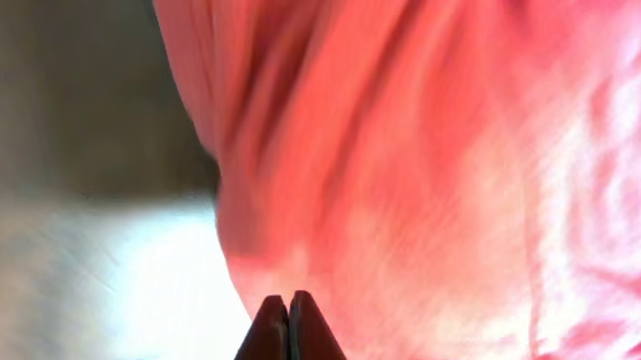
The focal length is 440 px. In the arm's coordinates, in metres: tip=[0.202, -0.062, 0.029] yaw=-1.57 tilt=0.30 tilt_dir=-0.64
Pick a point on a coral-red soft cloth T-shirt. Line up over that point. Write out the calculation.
Coral-red soft cloth T-shirt: pixel (448, 82)
Where the gripper would land: (261, 257)
Offset right in the image ≈ 0.060 m
Offset up in the image ≈ 0.053 m
Image right, in the arm's axes = (cos(yaw), sin(yaw)) = (cos(-1.57), sin(-1.57)) = (0.001, -1.000)
Image up, in the arm's axes = (-sin(yaw), cos(yaw)) = (1.000, 0.001)
Move = offset right × image right + offset up × image up = 0.060 × (0.001, -1.000) + 0.053 × (1.000, 0.001) = (0.053, -0.060) m
Target = tip + move = (0.202, -0.062) + (0.053, -0.060) = (0.255, -0.122) m
Distance to move = √(0.053² + (-0.060)²) = 0.080 m
Lined up already (within 0.02 m)? 0.080 ≥ 0.02, so no
